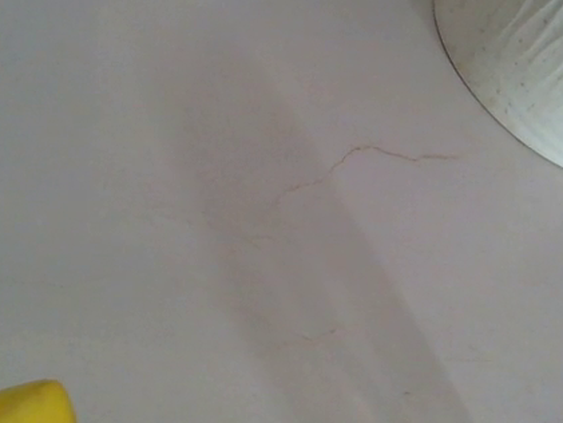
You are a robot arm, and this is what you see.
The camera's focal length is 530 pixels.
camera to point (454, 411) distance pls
Maybe 229 millimetres.

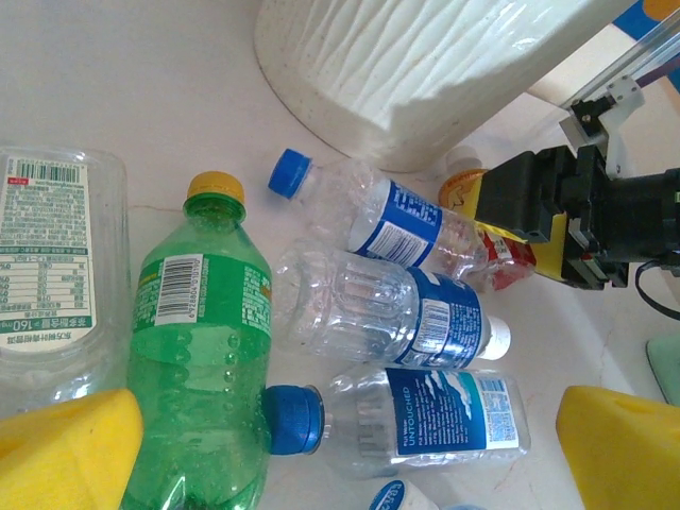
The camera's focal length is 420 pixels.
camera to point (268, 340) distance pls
Maybe 188 millimetres.

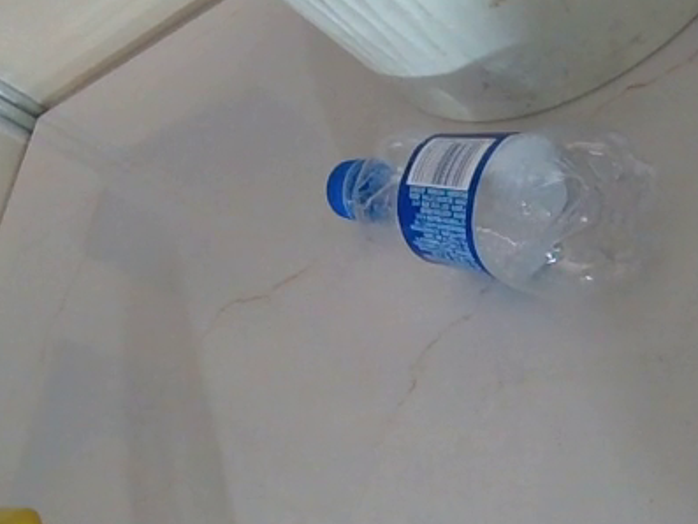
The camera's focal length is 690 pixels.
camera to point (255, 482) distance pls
Maybe 342 millimetres.

